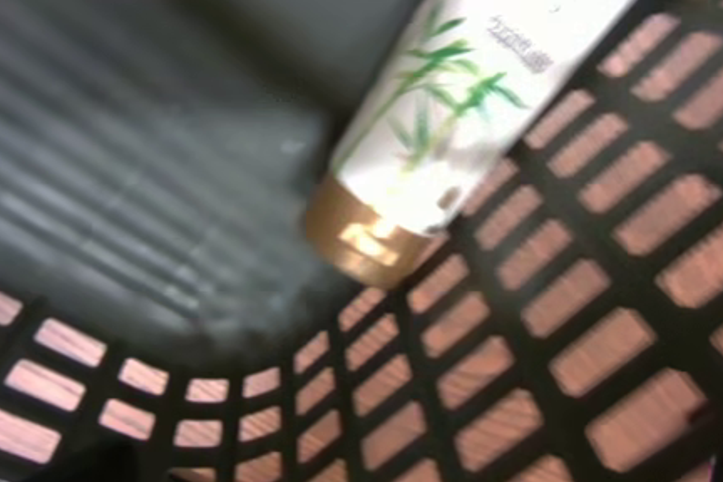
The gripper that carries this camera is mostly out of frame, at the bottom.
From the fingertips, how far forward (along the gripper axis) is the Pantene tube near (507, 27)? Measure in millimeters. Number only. 118
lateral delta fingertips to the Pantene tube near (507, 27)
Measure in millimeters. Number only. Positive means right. 30
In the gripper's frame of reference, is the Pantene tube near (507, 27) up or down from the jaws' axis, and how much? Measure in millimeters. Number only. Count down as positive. -66
